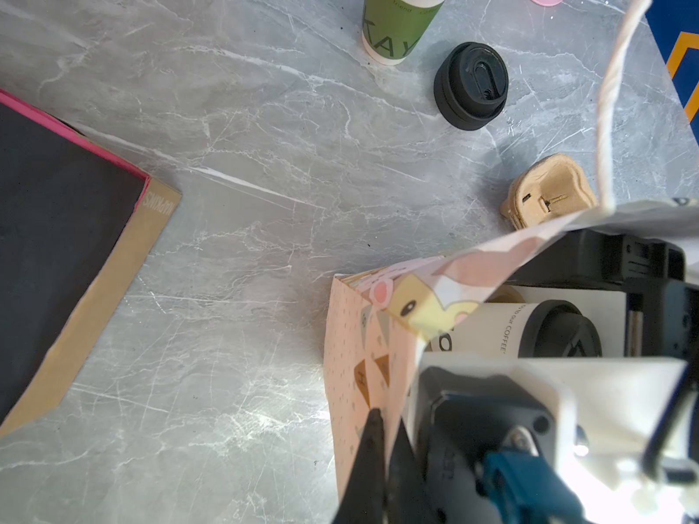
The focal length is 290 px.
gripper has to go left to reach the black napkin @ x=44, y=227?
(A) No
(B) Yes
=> B
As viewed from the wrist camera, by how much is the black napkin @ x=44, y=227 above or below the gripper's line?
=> up by 0.5 centimeters
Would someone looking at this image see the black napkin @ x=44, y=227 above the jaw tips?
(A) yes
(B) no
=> A
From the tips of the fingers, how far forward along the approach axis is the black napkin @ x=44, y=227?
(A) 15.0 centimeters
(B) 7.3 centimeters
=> A
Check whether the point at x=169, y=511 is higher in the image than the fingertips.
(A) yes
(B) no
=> B
